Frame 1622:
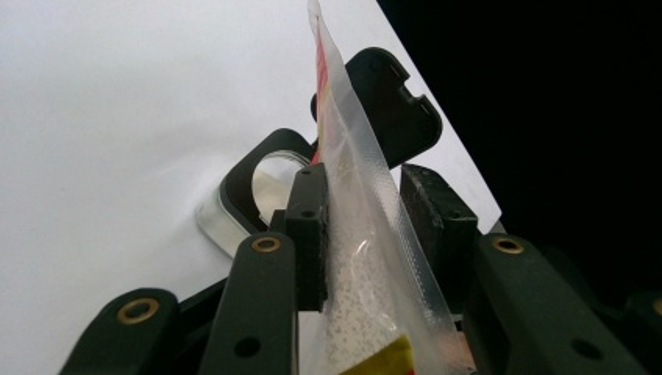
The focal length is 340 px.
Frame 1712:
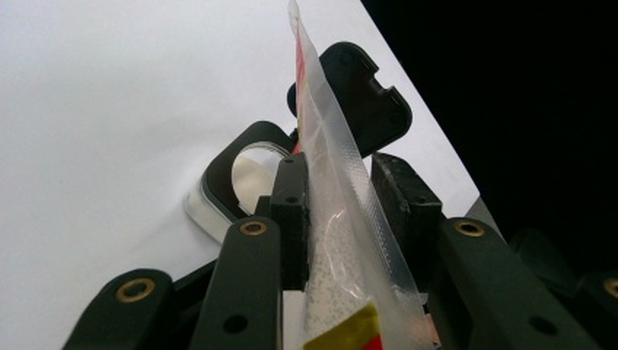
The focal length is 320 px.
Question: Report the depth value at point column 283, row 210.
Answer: 8.0cm

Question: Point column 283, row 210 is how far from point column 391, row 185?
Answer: 3.3cm

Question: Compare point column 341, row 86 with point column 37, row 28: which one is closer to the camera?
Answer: point column 341, row 86

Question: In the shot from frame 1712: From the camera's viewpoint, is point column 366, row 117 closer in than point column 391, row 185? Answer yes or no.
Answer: no

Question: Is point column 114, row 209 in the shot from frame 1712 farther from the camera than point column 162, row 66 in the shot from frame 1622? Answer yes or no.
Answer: no

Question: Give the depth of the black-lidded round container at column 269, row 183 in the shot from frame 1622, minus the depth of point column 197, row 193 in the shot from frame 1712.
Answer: 8.4cm

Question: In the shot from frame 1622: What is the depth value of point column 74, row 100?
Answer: 23.9cm

